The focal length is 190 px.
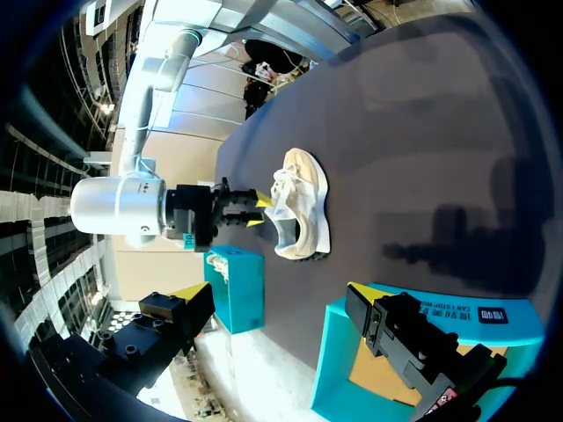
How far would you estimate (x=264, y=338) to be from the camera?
83.99 inches

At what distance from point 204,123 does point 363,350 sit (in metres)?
2.656

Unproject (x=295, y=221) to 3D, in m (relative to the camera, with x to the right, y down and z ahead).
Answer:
(0.038, 0.017, 0.470)

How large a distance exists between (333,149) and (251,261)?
448mm

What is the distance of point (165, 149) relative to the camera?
1.882 m

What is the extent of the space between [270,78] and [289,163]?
2.463 m

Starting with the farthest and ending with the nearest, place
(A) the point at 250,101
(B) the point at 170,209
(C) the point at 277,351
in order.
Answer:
(A) the point at 250,101, (C) the point at 277,351, (B) the point at 170,209

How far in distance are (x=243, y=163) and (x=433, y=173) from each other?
76.5cm

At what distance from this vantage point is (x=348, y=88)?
1.232 feet

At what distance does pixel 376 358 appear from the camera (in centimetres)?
27.6

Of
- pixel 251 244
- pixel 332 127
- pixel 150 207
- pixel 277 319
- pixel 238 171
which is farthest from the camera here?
pixel 238 171

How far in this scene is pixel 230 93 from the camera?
2.302 m

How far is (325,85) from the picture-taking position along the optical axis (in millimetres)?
440

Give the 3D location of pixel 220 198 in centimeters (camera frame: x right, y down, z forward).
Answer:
(-9.9, -2.8, 29.6)

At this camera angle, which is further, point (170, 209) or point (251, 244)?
point (251, 244)

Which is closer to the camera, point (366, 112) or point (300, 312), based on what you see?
point (366, 112)

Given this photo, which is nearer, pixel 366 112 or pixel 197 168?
pixel 366 112

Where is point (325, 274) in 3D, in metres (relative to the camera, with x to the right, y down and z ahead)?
(0.113, 0.146, 0.431)

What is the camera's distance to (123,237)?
1803 millimetres

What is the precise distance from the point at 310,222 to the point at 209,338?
18.649 feet

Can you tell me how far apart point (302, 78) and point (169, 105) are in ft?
5.752

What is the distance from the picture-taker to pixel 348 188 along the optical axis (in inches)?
15.44

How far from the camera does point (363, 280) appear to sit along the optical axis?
347 mm
